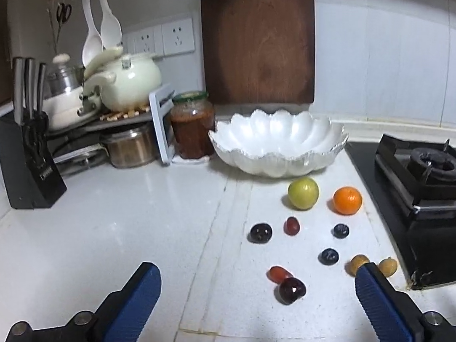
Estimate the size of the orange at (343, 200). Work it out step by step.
True size ≈ 4.5 cm
Edge pixels: (332, 200), (362, 200)
Apparent size = 362 - 332 = 30 px
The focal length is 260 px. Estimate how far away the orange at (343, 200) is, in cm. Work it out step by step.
Distance = focal length * true size / apparent size = 260 * 4.5 / 30 = 39.0 cm
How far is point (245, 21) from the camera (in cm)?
50.5
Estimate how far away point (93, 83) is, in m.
0.43
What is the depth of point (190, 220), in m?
0.39
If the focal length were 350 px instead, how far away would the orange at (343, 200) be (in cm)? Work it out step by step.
Distance = focal length * true size / apparent size = 350 * 4.5 / 30 = 52.5 cm
